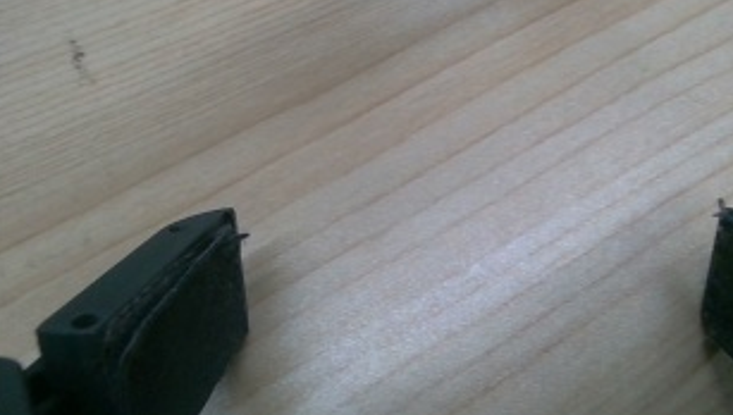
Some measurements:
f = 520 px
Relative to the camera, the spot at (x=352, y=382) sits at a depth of 95mm.
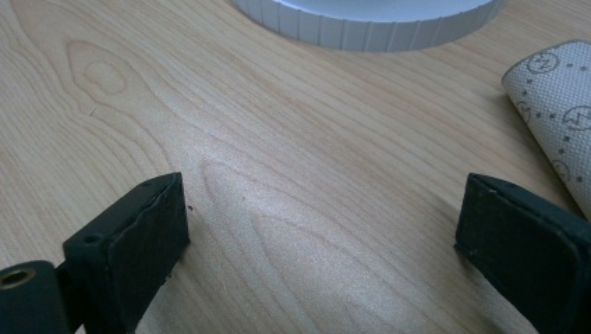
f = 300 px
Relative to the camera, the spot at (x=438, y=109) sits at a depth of 121mm.
